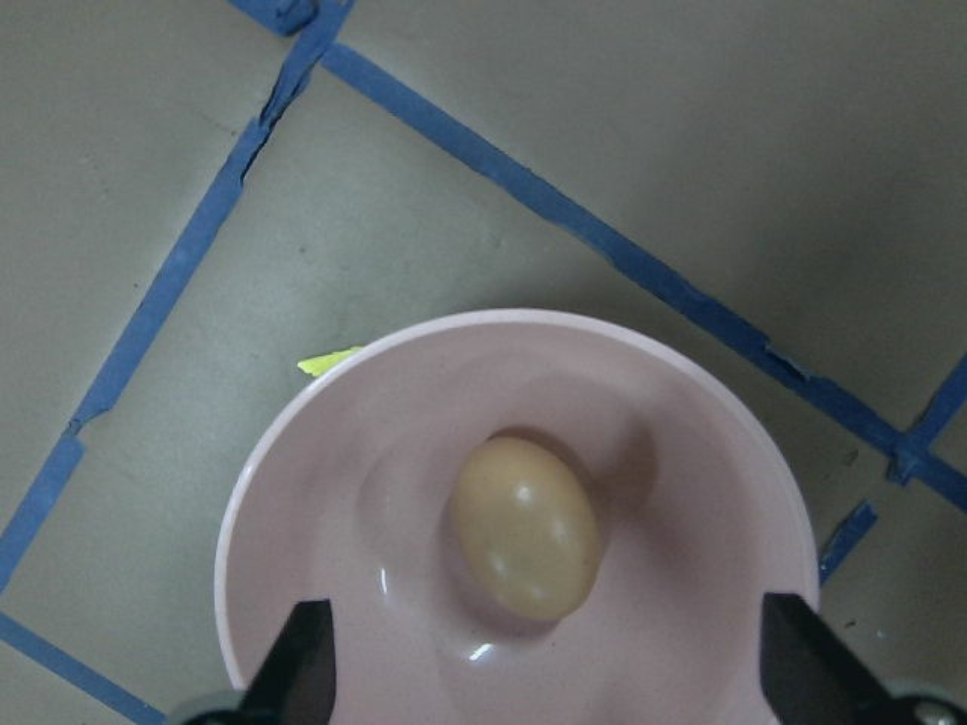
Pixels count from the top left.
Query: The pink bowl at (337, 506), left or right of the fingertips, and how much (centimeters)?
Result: 6.0 centimeters left.
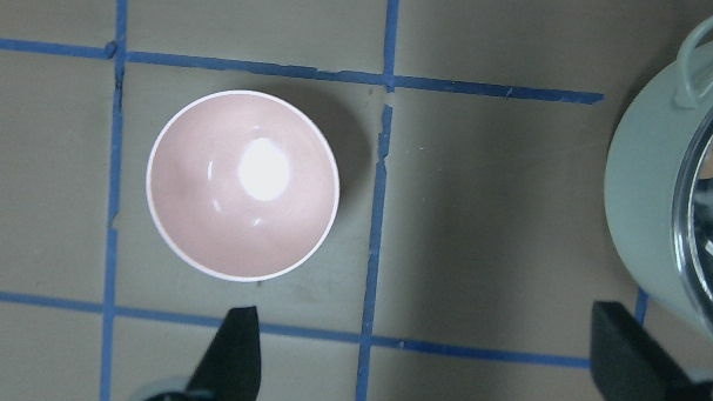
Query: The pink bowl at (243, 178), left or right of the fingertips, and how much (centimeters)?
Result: 13.3 centimeters left.
